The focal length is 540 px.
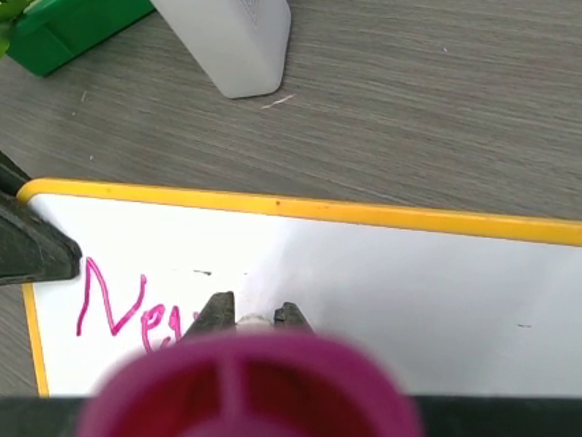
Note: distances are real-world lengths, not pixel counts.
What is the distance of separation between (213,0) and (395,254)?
8.37 inches

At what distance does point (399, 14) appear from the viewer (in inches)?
14.45

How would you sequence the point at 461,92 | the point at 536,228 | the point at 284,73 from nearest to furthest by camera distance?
the point at 536,228 < the point at 461,92 < the point at 284,73

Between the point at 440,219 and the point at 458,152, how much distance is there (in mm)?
179

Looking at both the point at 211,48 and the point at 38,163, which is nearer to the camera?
the point at 211,48

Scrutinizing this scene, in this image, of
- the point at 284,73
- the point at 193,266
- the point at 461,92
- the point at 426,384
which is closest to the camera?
the point at 426,384

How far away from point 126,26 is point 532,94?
0.333 m

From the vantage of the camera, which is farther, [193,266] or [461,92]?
[461,92]

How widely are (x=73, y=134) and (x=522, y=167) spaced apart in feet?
1.118

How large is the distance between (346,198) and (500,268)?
0.187 metres

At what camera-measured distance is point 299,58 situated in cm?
38.3

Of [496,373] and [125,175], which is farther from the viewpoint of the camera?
[125,175]

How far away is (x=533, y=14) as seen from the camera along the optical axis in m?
0.331

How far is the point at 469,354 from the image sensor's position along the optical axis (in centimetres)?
15.2

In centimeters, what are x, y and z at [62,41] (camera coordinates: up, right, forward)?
(15.0, -19.4, 44.9)

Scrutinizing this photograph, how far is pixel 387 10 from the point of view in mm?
372

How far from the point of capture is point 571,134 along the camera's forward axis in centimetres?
29.5

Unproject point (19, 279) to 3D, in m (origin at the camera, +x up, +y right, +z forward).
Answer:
(-0.024, -0.110, 0.209)

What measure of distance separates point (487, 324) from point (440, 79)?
0.733ft

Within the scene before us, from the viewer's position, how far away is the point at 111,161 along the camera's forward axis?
1.348 ft

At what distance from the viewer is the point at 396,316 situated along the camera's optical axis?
15.9 centimetres

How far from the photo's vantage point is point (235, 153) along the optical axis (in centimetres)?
37.1

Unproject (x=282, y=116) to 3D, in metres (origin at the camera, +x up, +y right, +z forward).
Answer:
(0.069, -0.006, 0.369)
